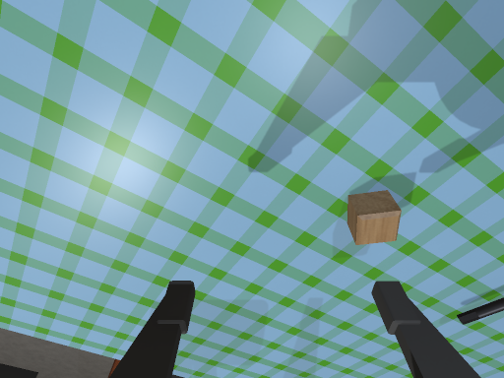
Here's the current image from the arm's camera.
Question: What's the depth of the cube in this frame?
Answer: 11.1 centimeters, roughly.

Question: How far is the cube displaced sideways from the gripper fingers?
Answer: I'd say 3.8 centimeters to the right.

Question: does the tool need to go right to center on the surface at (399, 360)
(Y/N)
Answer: Y

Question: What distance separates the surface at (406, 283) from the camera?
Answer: It's 16.1 centimeters away.

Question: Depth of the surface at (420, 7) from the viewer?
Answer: Somewhere near 8.5 centimeters.

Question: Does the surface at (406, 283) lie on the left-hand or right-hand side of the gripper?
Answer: right

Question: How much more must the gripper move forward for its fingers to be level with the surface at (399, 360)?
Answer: Close to 4.8 centimeters.

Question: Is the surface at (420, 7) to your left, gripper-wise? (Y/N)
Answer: N

